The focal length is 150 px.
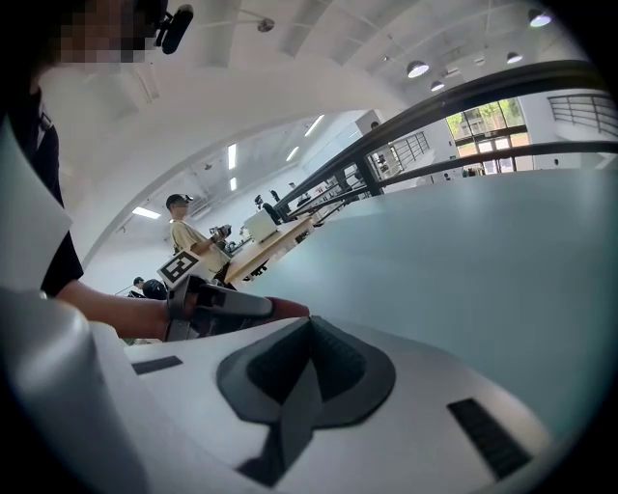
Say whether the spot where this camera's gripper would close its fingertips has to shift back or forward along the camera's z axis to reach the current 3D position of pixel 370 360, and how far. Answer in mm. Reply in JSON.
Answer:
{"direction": "back", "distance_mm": 53}

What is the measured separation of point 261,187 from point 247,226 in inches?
186.16

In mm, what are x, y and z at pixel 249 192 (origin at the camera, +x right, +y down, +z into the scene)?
(-2410, -2055, 5311)

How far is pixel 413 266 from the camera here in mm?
194

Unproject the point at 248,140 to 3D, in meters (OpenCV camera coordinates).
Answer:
(-1.744, -2.932, 3.393)

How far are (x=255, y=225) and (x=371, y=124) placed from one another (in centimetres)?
530.5

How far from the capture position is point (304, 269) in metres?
0.39

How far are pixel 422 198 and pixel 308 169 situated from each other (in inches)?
251.44

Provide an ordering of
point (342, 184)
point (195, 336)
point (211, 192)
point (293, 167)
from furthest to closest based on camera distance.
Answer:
point (293, 167), point (211, 192), point (342, 184), point (195, 336)

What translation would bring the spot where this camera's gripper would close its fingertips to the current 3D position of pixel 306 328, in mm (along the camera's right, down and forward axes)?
(4, 8, -9)

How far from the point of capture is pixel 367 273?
9.63 inches

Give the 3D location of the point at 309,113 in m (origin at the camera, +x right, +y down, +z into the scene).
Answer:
(-0.023, -2.436, 2.154)

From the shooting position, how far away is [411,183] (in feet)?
11.39

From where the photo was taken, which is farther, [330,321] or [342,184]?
[342,184]

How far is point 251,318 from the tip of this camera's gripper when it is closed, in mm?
93

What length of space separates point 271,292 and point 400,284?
0.31 meters

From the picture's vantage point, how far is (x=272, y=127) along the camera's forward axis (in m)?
2.03

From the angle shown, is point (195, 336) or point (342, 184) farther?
point (342, 184)

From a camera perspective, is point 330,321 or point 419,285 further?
point 330,321

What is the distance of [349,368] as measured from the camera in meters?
0.06

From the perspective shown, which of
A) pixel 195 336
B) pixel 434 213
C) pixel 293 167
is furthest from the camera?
pixel 293 167

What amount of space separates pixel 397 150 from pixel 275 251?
4914mm

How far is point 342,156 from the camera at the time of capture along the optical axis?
2.317 ft

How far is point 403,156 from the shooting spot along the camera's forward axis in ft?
12.70

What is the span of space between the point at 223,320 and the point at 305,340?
130 mm

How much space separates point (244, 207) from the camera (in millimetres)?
5326

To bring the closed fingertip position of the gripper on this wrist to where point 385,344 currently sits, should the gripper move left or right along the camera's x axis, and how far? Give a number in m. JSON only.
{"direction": "right", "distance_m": 0.086}
